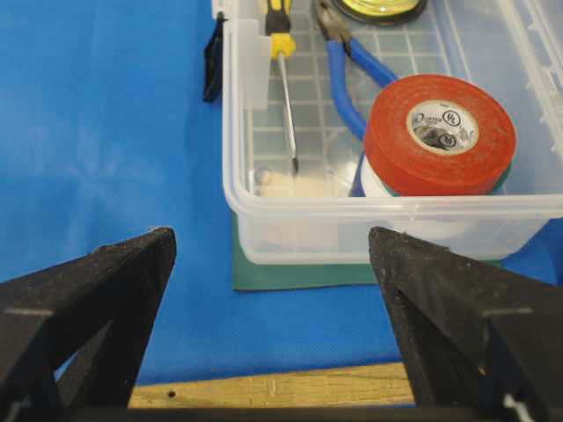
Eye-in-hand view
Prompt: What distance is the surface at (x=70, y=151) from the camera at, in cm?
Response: ~38.3 cm.

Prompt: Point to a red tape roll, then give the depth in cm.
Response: (x=440, y=132), 29.9 cm

